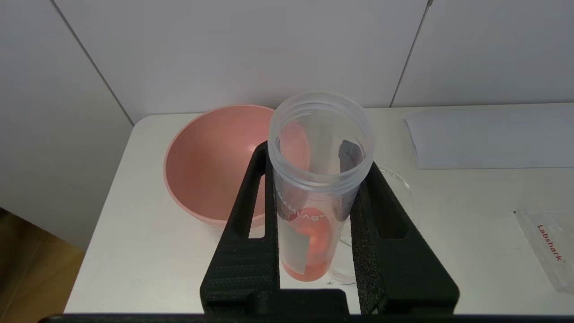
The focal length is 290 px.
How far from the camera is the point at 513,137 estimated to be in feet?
1.30

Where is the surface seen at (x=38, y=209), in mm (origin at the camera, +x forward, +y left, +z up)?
(678, 582, -119)

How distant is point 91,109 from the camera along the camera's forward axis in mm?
423

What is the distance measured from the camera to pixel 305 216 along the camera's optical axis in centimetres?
10.4

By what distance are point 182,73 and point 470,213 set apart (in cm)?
39.7

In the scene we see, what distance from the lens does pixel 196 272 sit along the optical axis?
31.0 centimetres

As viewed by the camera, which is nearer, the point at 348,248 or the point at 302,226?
the point at 302,226

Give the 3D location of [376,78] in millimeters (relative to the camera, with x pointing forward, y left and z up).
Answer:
(400, -127, 112)

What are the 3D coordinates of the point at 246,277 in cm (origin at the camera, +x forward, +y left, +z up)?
(6.8, 0.9, -2.8)

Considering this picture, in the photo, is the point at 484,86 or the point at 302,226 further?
the point at 484,86

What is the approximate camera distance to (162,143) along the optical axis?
411mm

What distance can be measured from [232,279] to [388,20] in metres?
0.35

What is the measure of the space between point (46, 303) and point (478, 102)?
4.696 ft

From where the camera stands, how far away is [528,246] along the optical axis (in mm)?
313

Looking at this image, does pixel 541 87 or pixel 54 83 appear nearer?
pixel 54 83

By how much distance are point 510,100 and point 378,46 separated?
0.25 meters

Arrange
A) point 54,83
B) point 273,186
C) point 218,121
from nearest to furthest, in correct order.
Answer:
point 273,186 < point 218,121 < point 54,83

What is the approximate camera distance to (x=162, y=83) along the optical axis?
0.39 metres

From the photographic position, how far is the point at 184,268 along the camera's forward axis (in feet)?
1.02

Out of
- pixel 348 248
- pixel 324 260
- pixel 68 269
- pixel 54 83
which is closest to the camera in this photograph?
pixel 324 260

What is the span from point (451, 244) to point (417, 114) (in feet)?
0.63

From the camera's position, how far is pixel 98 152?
50.9cm

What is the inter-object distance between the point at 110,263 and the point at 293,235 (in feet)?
0.95
